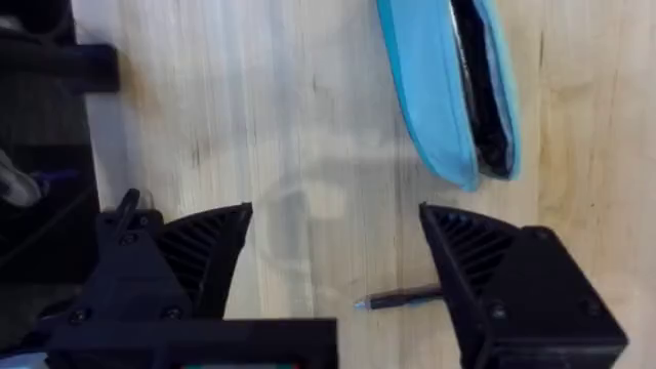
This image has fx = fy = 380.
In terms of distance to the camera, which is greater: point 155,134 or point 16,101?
point 16,101
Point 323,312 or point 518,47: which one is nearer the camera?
point 518,47
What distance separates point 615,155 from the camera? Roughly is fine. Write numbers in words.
thirty-five centimetres
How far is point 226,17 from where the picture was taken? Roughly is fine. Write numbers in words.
thirty-six centimetres
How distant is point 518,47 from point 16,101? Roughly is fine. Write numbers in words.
one hundred forty-eight centimetres
